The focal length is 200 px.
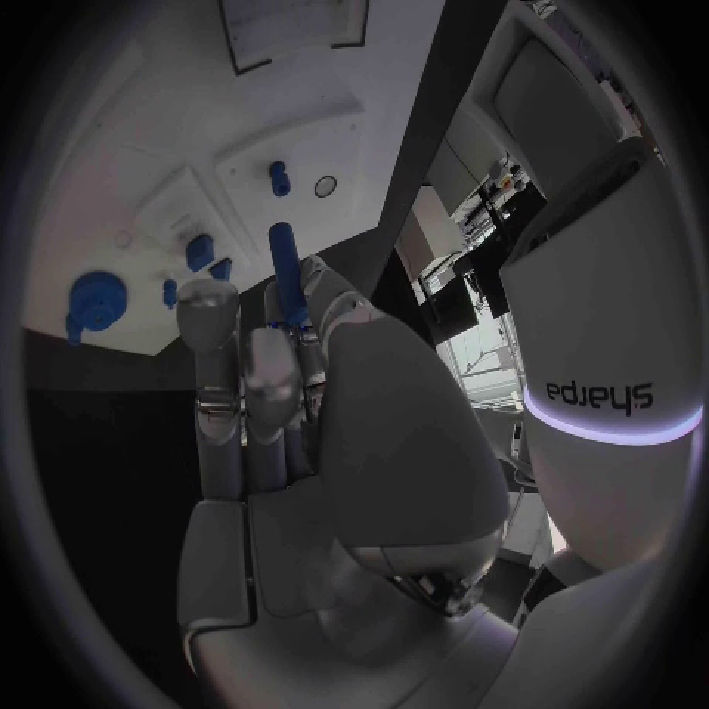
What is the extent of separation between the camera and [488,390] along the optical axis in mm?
3346

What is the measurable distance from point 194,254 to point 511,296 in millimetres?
296

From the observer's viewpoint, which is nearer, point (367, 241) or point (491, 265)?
point (367, 241)

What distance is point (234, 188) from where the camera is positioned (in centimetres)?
11.2

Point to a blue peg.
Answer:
[284,275]

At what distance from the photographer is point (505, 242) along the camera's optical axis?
0.741 meters

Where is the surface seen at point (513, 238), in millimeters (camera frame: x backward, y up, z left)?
(-725, 457, -808)

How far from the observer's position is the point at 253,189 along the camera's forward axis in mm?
123

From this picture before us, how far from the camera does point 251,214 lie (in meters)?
0.143

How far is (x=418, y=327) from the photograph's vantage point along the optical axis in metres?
1.389

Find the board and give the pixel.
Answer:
(133,177)

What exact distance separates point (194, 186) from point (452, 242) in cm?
160.7

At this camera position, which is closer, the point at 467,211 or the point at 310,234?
the point at 310,234

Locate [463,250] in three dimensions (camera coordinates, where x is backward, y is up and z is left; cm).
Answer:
(-134.7, 65.7, -89.6)

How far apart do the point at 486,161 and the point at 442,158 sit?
10.17 inches

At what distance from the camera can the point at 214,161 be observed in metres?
0.089

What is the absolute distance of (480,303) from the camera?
302.2 centimetres

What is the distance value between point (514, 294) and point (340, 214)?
0.656ft

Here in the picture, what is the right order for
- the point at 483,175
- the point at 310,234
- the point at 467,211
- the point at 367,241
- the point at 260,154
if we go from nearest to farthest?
the point at 260,154, the point at 310,234, the point at 367,241, the point at 483,175, the point at 467,211
